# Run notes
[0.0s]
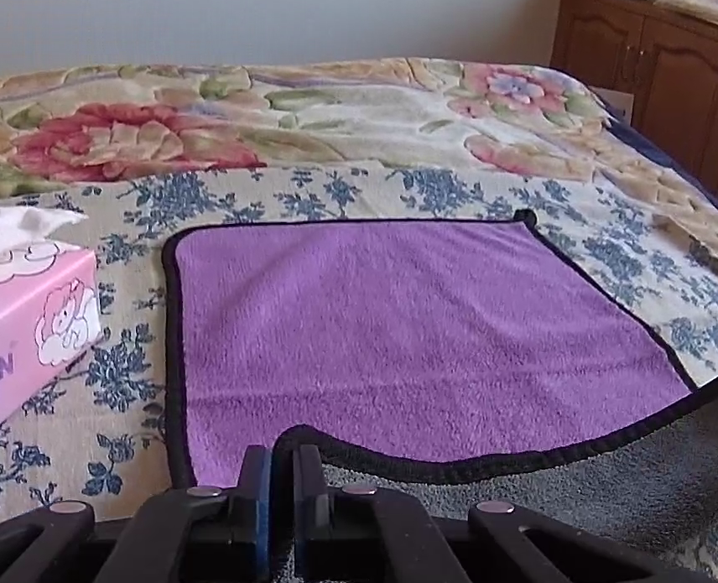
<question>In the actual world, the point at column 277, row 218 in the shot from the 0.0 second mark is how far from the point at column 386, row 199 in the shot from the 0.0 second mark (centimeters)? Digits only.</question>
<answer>10.0</answer>
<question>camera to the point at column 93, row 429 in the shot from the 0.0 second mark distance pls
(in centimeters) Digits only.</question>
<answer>24.7</answer>
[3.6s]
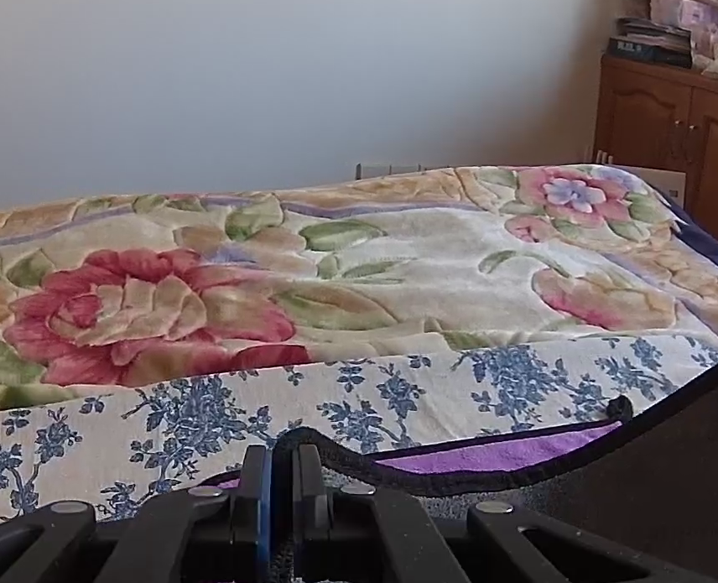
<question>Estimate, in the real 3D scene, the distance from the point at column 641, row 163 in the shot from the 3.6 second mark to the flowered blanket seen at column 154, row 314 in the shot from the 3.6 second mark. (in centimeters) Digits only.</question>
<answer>149.9</answer>
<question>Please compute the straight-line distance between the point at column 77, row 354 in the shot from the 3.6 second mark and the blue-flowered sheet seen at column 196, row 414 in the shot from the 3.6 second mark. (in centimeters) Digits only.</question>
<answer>15.8</answer>
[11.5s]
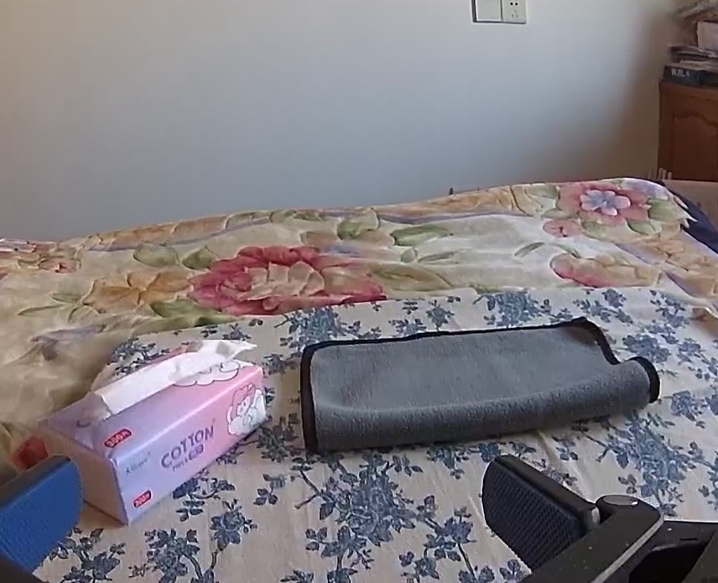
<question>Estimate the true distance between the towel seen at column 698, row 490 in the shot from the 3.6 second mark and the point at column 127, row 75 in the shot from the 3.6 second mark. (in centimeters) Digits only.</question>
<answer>146.3</answer>
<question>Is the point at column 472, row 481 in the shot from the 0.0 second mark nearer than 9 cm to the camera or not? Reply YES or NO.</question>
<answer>NO</answer>
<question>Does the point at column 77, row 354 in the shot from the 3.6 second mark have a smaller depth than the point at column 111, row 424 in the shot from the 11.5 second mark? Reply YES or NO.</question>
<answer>NO</answer>
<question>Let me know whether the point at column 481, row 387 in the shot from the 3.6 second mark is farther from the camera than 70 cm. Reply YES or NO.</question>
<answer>NO</answer>
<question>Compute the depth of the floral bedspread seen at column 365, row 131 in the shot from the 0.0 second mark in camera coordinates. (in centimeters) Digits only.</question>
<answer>74.4</answer>
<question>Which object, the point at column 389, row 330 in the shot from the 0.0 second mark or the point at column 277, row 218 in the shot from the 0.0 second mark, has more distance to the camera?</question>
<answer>point at column 277, row 218 in the shot from the 0.0 second mark</answer>
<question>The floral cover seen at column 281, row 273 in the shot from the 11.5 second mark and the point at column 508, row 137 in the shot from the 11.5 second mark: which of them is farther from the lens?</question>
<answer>point at column 508, row 137 in the shot from the 11.5 second mark</answer>
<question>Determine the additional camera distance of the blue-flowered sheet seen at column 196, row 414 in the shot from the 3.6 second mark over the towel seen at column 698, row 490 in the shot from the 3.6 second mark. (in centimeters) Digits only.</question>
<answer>16.8</answer>
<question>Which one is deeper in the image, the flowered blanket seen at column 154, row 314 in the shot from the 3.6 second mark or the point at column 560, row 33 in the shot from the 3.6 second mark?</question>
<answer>point at column 560, row 33 in the shot from the 3.6 second mark</answer>
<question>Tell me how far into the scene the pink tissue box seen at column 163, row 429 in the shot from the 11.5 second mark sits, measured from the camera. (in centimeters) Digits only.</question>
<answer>39.3</answer>
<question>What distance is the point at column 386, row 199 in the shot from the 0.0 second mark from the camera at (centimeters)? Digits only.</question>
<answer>51.3</answer>
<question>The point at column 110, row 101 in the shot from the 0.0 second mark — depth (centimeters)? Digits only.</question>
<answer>71.9</answer>
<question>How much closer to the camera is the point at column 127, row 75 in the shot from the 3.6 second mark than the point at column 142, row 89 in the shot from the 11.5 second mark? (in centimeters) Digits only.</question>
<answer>31.2</answer>
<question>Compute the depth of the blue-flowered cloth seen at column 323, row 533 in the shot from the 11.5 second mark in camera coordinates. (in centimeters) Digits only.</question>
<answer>37.2</answer>
